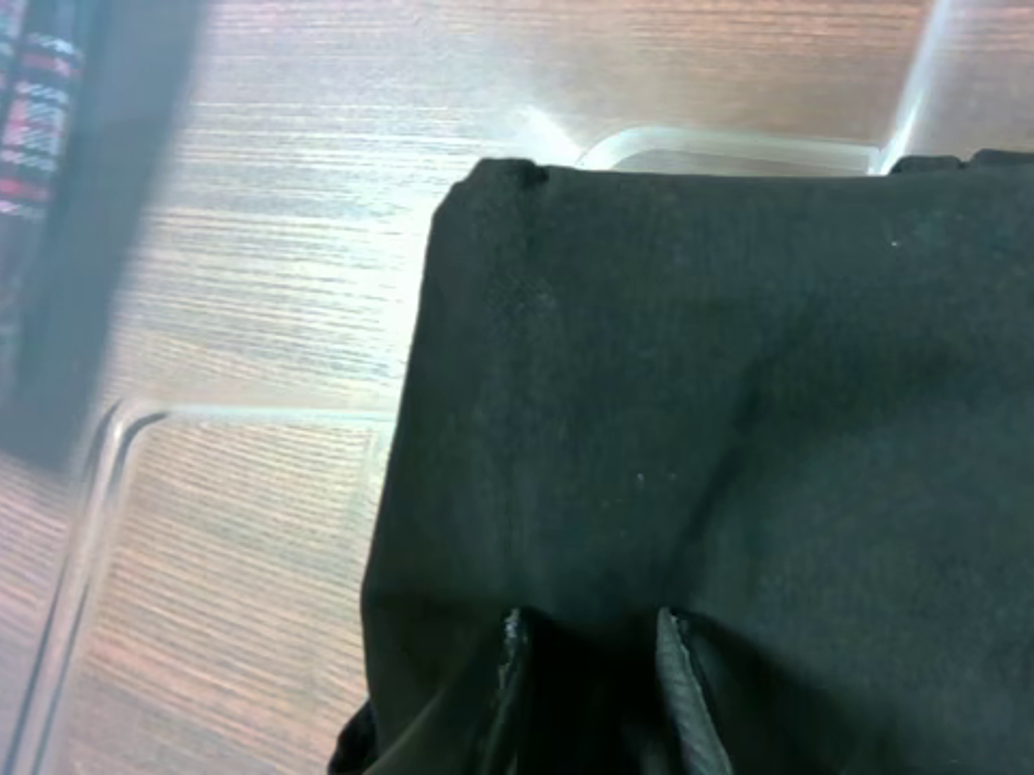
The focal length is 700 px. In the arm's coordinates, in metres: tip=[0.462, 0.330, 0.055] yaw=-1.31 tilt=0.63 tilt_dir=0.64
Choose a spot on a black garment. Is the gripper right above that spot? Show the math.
Black garment: at (761, 427)
Spot straight below the gripper: (624, 632)
Gap right in the image ≈ 0.019 m
Gap up in the image ≈ 0.030 m
Image right, in the arm's axes = (cos(yaw), sin(yaw)) = (cos(-1.31), sin(-1.31)) = (0.258, -0.966)
Image up, in the arm's axes = (-sin(yaw), cos(yaw)) = (0.966, 0.258)
Move = gap right × image right + gap up × image up = 0.019 × (0.258, -0.966) + 0.030 × (0.966, 0.258) = (0.034, -0.011) m
Goal = tip + move = (0.462, 0.330) + (0.034, -0.011) = (0.496, 0.319) m
Distance to move = √(0.034² + (-0.011)²) = 0.036 m
Lined up (within 0.02 m)? 0.036 ≥ 0.02, so no
